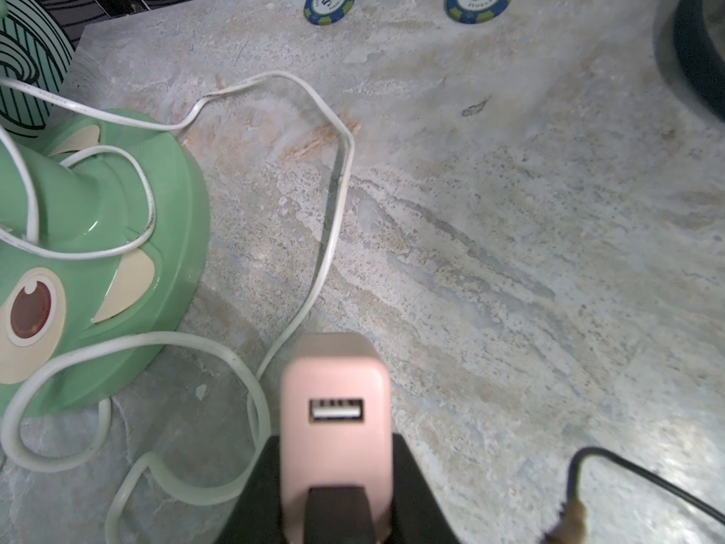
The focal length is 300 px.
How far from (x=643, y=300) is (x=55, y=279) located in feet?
1.053

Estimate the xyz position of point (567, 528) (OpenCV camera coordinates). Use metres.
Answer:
(0.084, 0.100, 0.133)

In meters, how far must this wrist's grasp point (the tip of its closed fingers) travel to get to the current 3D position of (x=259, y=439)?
0.084

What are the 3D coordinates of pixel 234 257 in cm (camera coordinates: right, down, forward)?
(-8.6, -0.9, 19.6)

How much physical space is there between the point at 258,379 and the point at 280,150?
14.4 cm

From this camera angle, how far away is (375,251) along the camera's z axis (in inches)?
7.07

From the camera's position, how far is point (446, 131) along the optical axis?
19.2 cm

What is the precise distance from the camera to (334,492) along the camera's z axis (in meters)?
0.066

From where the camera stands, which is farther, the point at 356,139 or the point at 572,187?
the point at 356,139

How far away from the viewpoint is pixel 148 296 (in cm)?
17.4

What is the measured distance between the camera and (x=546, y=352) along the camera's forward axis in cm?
15.2

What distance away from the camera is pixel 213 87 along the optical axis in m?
0.239

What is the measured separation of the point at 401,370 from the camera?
0.160 m

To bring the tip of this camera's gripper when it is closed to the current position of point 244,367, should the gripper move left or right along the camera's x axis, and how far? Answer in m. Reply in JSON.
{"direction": "left", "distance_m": 0.058}

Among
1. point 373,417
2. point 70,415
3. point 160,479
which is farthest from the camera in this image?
point 70,415

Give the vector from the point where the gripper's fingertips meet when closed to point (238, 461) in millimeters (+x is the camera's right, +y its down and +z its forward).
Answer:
(-61, 47, 68)

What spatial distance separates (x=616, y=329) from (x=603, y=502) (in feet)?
0.223

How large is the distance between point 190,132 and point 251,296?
0.470ft

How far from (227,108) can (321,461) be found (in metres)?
0.249

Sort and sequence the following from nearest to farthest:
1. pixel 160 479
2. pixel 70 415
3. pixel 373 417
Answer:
pixel 373 417
pixel 160 479
pixel 70 415

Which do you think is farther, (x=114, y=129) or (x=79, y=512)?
(x=114, y=129)

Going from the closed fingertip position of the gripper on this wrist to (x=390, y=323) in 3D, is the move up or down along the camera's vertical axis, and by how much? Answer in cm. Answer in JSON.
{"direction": "up", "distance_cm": 2.5}

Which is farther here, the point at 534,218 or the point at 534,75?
the point at 534,75

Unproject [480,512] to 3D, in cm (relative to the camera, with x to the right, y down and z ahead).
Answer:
(5.1, 10.0, 13.9)

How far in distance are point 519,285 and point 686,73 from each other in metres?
0.138

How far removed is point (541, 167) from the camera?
176 mm

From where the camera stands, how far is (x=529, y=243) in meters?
0.166
